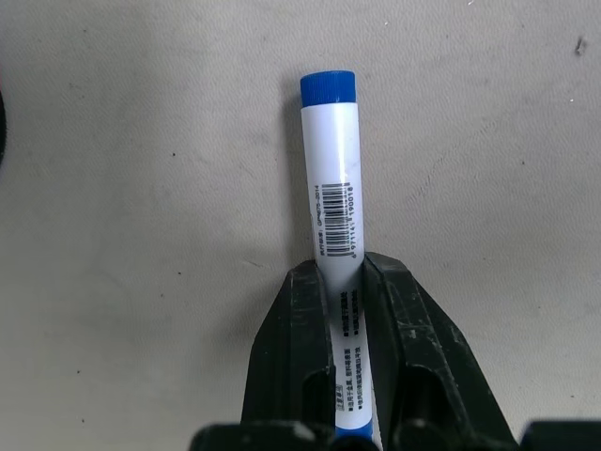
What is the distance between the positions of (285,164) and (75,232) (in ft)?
0.197

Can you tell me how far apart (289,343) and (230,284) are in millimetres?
43

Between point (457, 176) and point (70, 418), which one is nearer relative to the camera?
point (457, 176)

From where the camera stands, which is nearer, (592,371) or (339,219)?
(339,219)

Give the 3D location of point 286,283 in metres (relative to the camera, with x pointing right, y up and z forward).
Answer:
(-0.003, -0.012, 0.087)

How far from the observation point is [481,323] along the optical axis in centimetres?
11.1

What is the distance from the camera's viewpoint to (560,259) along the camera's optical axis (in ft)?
0.344

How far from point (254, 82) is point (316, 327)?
6.0 cm

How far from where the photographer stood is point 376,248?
103 millimetres

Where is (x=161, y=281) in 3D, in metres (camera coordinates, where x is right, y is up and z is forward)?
(-0.039, -0.014, 0.104)

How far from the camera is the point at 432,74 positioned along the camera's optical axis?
0.295 ft

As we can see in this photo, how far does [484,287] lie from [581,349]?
0.137 feet

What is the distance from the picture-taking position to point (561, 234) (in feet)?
0.337

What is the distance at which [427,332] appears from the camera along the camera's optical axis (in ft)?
0.221

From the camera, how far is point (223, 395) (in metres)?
0.116

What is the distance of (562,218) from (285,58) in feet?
0.286

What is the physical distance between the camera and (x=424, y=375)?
6.2 centimetres

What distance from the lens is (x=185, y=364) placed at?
113 millimetres

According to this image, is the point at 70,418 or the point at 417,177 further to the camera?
the point at 70,418

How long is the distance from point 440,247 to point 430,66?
0.157ft

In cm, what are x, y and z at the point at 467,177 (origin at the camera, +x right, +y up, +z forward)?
(4.5, 1.4, 9.7)
